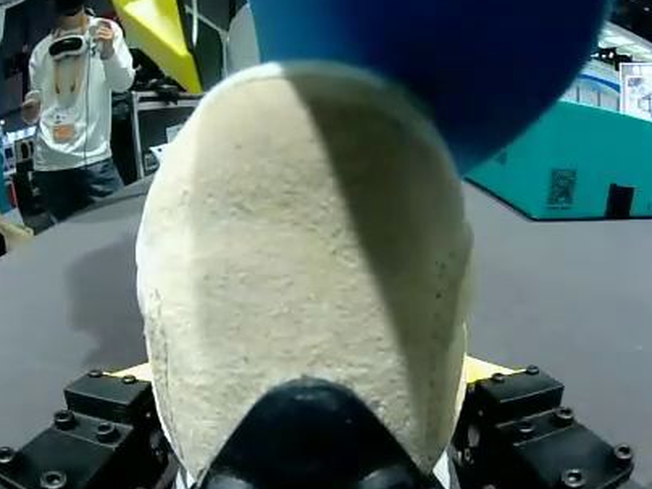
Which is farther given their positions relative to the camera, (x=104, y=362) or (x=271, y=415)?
(x=104, y=362)

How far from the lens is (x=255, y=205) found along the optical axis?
5.6cm

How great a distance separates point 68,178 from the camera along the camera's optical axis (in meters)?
1.091

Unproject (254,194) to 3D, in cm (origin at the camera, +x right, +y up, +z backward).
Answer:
(-1.2, 0.8, -5.6)

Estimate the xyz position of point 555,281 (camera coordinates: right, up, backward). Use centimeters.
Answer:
(17.3, -2.9, -21.5)

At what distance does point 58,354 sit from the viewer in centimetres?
14.8

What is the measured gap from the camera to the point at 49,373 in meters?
0.131

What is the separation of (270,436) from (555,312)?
20.4cm

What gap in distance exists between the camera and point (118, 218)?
381 millimetres

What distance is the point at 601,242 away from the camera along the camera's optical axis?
0.272m

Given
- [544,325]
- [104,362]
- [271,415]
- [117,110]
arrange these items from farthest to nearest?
[117,110] > [544,325] > [104,362] > [271,415]

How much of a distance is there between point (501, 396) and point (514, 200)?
378mm

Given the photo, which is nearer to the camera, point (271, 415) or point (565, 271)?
point (271, 415)

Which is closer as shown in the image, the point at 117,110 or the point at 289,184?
the point at 289,184

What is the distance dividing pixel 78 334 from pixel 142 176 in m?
1.977

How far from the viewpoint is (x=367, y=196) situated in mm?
56

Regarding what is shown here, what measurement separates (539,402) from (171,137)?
7.946 feet

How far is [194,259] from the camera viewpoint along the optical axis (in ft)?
0.188

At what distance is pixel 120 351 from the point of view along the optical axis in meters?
0.159

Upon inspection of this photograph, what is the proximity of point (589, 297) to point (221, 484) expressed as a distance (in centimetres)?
24.9

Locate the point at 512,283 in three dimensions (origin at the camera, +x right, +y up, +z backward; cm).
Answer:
(13.4, -2.9, -21.8)

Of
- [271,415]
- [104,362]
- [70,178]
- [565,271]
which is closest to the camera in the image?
[271,415]

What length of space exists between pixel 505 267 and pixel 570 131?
0.656ft
